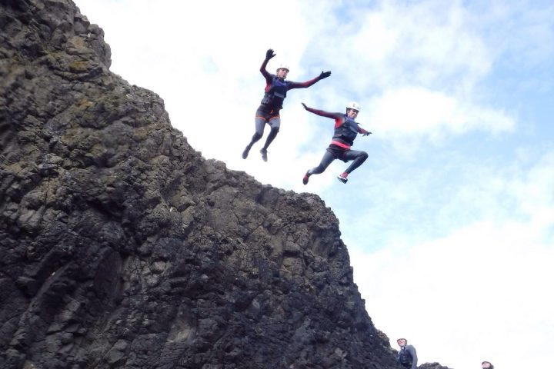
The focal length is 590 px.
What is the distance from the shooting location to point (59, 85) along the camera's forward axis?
15.7m

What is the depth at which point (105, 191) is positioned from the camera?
47.7ft

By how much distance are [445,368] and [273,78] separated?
15.1m

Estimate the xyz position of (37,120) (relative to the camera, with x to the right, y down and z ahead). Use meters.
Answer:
(-6.03, -1.62, 14.76)

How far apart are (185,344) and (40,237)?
431 cm

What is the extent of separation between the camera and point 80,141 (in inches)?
590

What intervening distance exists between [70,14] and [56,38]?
1071 mm

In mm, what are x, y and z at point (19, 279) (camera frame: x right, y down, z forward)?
(-5632, 2079, 12844)

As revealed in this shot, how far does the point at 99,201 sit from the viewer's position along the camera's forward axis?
14.4 m

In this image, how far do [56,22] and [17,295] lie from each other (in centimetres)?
786

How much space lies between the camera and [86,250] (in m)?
13.8

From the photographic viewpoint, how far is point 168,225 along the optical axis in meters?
15.4

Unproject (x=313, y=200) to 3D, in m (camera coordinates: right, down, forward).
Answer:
(1.25, 0.54, 20.02)

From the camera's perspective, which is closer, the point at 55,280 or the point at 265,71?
the point at 55,280

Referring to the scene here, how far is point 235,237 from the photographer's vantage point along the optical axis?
57.0 feet

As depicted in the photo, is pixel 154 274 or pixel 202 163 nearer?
pixel 154 274

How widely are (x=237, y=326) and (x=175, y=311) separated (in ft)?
5.91

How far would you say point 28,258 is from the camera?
13180 mm

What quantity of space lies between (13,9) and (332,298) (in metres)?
12.3

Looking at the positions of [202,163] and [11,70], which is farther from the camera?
[202,163]

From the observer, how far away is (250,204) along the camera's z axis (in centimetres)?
1848
